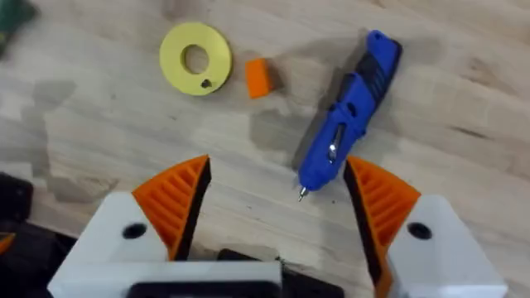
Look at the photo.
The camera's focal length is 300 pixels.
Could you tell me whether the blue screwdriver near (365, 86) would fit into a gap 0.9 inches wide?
No

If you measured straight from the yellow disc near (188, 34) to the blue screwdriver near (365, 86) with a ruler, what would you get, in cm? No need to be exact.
22 centimetres

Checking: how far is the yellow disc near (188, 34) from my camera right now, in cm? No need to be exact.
37 centimetres

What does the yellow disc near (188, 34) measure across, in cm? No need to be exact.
9 centimetres

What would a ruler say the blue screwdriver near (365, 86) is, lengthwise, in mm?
200 millimetres

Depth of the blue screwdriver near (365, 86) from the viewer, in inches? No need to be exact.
14 inches

